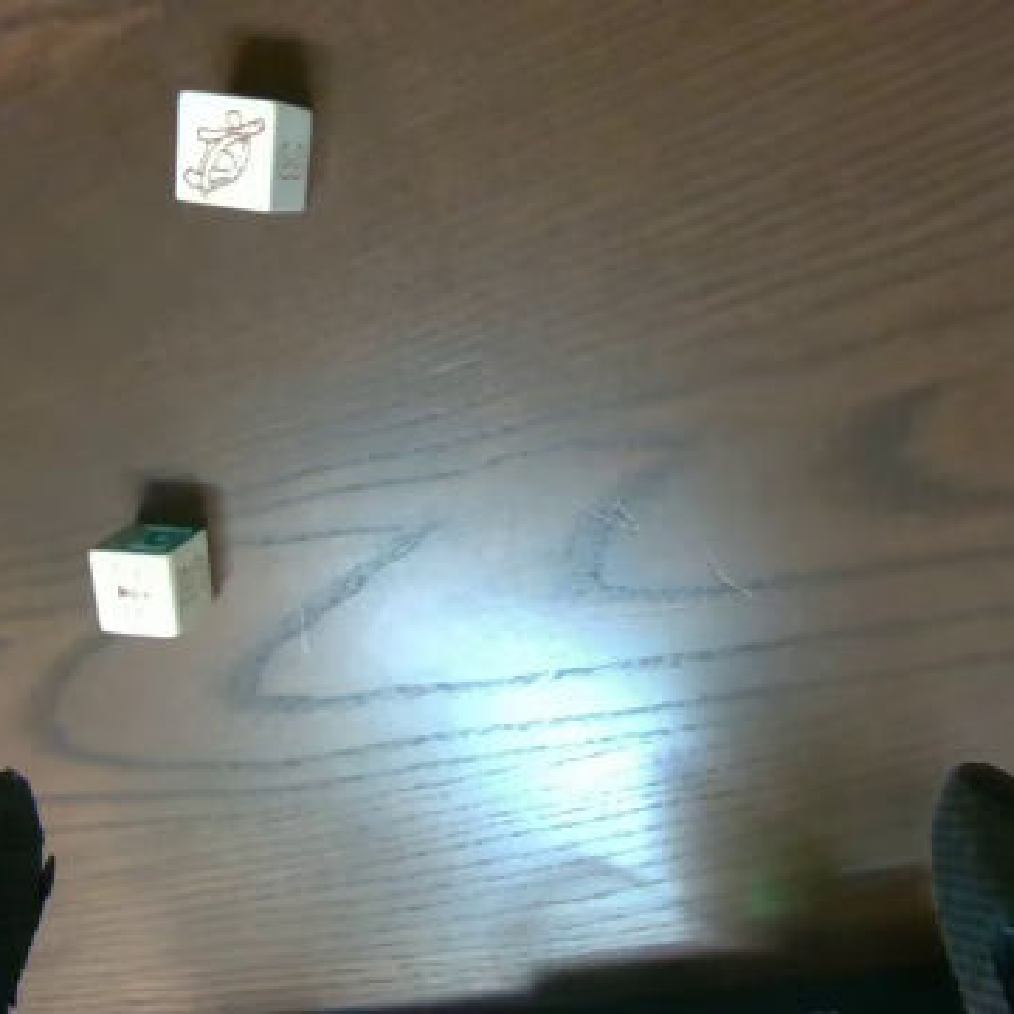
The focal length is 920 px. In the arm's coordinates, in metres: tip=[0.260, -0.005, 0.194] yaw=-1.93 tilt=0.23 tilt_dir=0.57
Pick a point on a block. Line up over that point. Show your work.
Block: at (240, 136)
Where the gripper would land: (600, 430)
Offset right in the picture ≈ -0.103 m
Offset up in the picture ≈ 0.086 m
Picture right, in the arm's axes = (cos(yaw), sin(yaw)) = (cos(-1.93), sin(-1.93)) = (-0.352, -0.936)
Picture up, in the arm's axes = (-sin(yaw), cos(yaw)) = (0.936, -0.352)
Move = offset right * picture right + offset up * picture up = -0.103 * (-0.352, -0.936) + 0.086 * (0.936, -0.352) = (0.117, 0.066) m
New position = tip + move = (0.260, -0.005) + (0.117, 0.066) = (0.377, 0.061) m
Distance to move = sqrt(0.117^2 + 0.066^2) = 0.134 m
Lined up before moving (within 0.02 m)? 0.134 >= 0.02, so no
